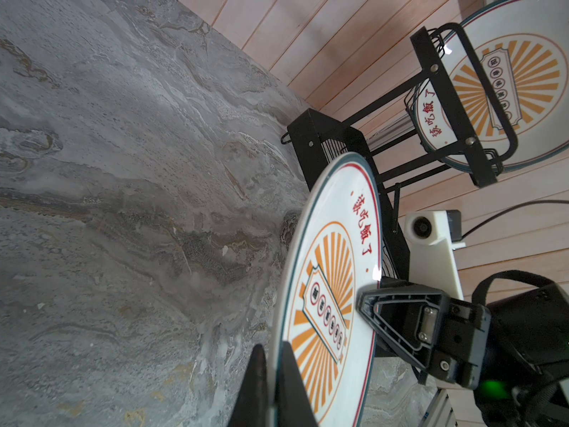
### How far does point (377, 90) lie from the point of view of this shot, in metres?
0.677 metres.

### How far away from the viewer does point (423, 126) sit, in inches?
13.7 inches.

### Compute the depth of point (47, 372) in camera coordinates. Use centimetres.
14.5 centimetres.

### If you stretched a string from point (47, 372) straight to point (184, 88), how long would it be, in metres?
0.307 metres.

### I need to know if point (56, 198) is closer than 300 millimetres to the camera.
Yes.

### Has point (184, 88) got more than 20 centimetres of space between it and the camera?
Yes.

